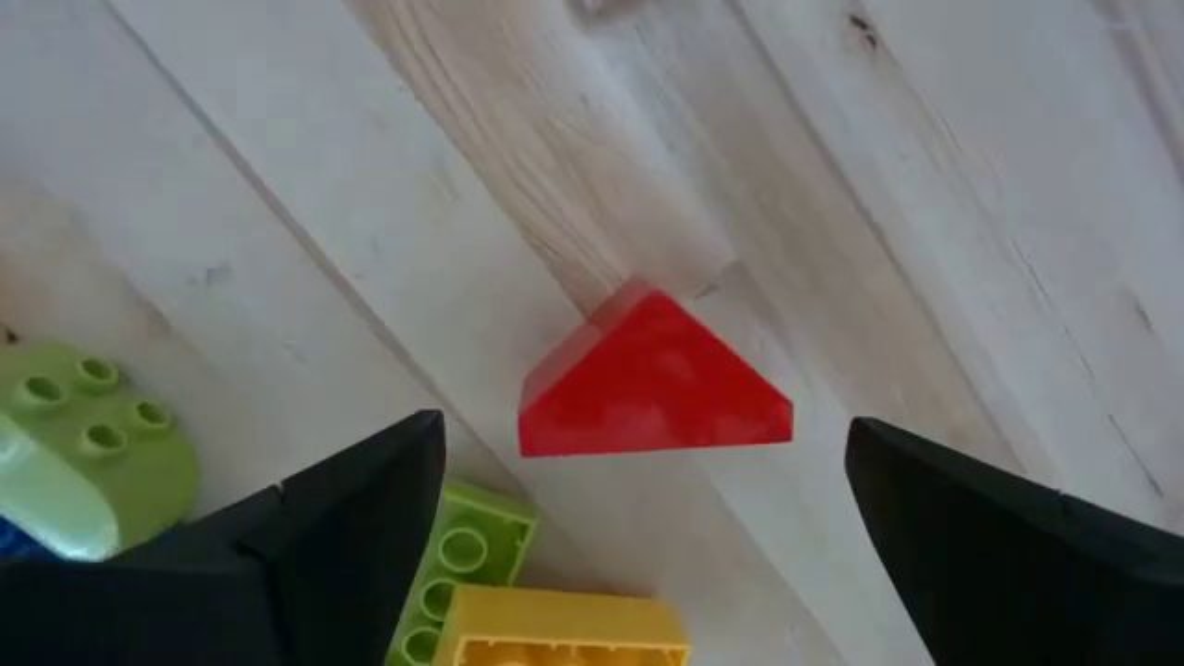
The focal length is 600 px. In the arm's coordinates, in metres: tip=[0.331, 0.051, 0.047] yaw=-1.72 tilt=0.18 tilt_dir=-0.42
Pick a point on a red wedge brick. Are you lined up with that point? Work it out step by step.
Red wedge brick: at (652, 378)
Going straight down, the gripper lands at: (634, 398)
Offset right in the image ≈ 0.003 m
Offset up in the image ≈ 0.005 m
Image right, in the arm's axes = (cos(yaw), sin(yaw)) = (cos(-1.72), sin(-1.72)) = (-0.149, -0.989)
Image up, in the arm's axes = (-sin(yaw), cos(yaw)) = (0.989, -0.149)
Move = offset right × image right + offset up × image up = 0.003 × (-0.149, -0.989) + 0.005 × (0.989, -0.149) = (0.004, -0.004) m
Goal = tip + move = (0.331, 0.051) + (0.004, -0.004) = (0.335, 0.047) m
Distance to move = √(0.004² + (-0.004)²) = 0.006 m
Lined up (within 0.02 m)? 0.006 < 0.02, so yes
